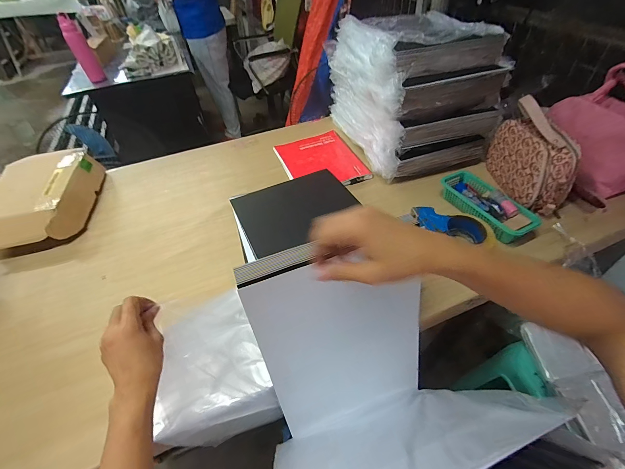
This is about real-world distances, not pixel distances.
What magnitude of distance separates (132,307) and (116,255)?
0.394 metres

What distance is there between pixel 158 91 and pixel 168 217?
1.917 meters

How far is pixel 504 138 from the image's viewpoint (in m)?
0.760

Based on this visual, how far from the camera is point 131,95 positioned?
2.185 metres

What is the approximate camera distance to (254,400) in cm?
47.1

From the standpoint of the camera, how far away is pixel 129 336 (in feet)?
1.244

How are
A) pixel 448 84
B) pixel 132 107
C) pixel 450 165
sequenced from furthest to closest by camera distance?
pixel 132 107 → pixel 450 165 → pixel 448 84

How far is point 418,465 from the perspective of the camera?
10.71 inches

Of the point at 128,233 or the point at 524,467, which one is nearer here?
the point at 524,467

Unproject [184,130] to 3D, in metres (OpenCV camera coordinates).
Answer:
(-1.022, -0.833, 2.455)

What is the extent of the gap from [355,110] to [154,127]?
202.0 cm

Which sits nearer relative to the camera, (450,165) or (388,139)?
(388,139)

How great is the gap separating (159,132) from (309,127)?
175.7cm

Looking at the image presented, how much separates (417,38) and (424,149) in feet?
0.807

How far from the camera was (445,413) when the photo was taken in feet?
1.215

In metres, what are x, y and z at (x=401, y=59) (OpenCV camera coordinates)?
(0.195, -0.379, 0.658)

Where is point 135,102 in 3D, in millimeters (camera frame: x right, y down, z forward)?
(-1265, -942, 2217)

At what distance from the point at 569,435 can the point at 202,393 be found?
45.8cm

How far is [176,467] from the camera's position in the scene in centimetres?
112.0

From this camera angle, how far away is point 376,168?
84.6 cm

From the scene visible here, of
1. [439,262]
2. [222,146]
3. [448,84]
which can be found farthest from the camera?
[222,146]

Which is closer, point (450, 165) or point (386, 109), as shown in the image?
point (386, 109)

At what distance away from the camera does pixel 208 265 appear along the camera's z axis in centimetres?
69.5
